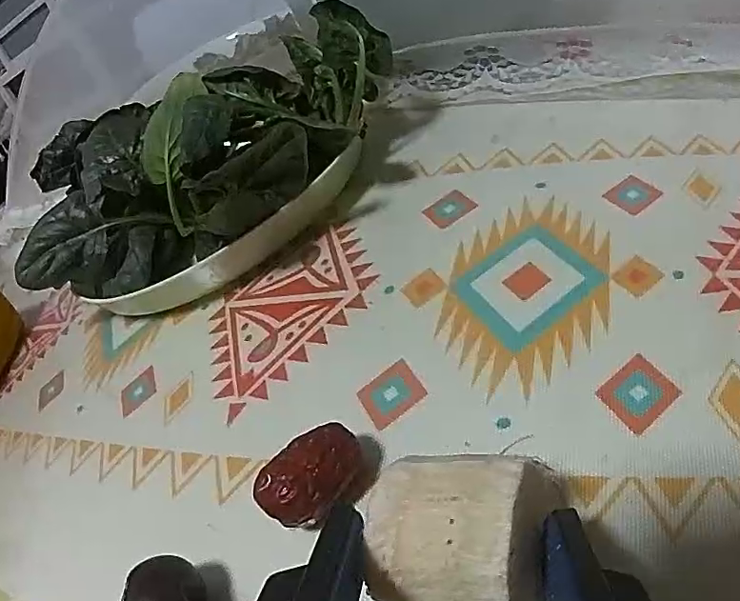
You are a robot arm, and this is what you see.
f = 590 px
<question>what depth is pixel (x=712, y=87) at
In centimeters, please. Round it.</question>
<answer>23 cm</answer>
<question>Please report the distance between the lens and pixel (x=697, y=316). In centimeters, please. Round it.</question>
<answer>15 cm</answer>
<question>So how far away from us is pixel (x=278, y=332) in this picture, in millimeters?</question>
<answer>213 mm</answer>
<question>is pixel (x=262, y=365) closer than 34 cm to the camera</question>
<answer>yes</answer>
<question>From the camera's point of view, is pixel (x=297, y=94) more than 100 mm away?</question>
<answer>yes</answer>
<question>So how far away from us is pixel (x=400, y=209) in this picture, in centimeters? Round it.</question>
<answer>24 cm</answer>
